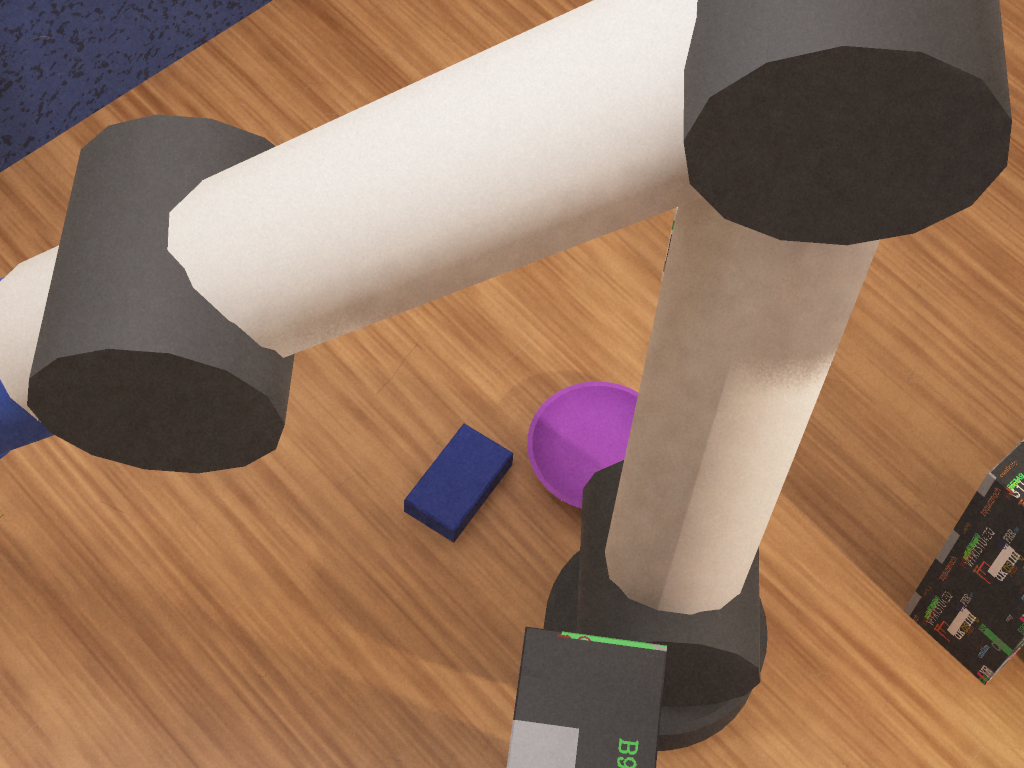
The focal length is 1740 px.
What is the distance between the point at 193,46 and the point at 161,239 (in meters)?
0.586

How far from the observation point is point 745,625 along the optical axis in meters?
0.845

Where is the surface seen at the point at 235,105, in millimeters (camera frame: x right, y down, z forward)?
(-181, -182, 1140)

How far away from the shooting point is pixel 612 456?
1018 mm

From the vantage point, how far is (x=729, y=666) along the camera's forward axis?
2.776 ft

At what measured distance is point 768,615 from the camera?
0.977 meters

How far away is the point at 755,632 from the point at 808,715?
0.121 m

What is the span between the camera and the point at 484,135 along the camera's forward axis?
53.9cm

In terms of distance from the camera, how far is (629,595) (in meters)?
0.837

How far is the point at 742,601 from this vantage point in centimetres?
84.9

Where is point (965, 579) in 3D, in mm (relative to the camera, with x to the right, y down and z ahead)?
(236, 102, 908)

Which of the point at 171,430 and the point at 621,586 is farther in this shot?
the point at 621,586

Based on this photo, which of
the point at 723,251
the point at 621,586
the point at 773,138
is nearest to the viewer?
the point at 773,138

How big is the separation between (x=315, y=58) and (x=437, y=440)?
0.979 ft

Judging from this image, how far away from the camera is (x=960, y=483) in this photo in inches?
40.28

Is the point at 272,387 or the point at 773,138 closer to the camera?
the point at 773,138

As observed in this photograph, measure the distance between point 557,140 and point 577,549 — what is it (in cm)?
49.5
